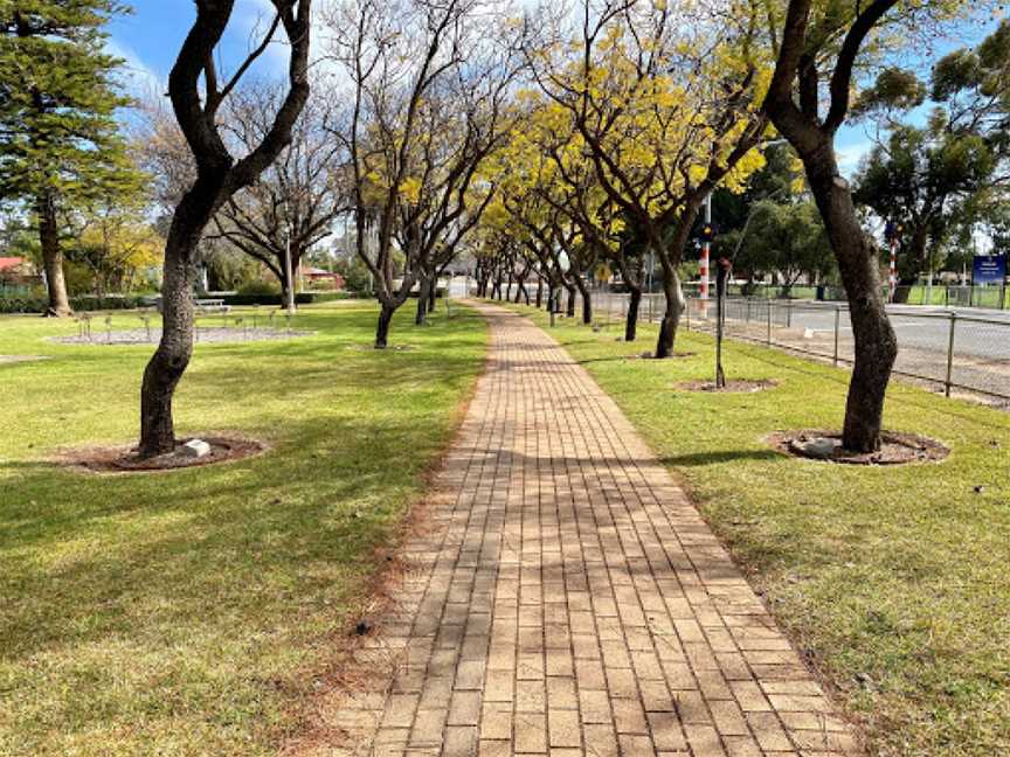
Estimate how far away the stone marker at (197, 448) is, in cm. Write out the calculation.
Edges: (183, 443), (211, 453)
Actual size across the line of sight ≈ 29.1 cm
Size in the image = √((211 - 183)² + (453 - 443)²) = 30 px
Focal length ≈ 750 px
Depth = focal length × actual size / size in the image = 750 × 29.1 / 30 = 727.5 cm
